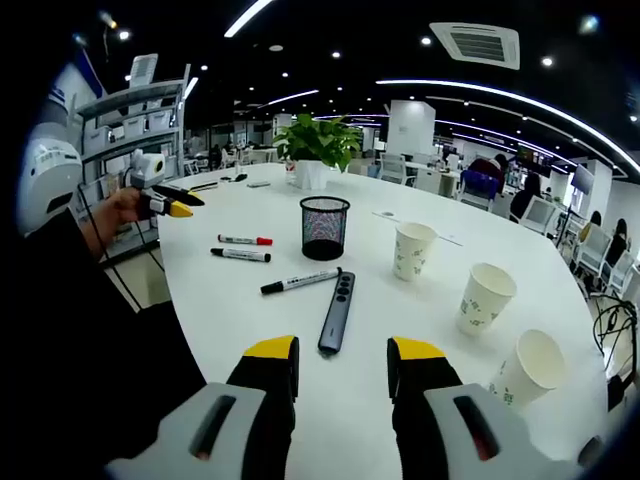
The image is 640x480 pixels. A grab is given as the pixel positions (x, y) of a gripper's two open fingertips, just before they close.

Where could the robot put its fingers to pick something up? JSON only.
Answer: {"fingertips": [[228, 264], [246, 248]]}

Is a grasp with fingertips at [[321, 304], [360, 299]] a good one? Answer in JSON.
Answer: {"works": true}

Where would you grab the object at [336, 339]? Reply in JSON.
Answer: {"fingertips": [[323, 300], [358, 301]]}

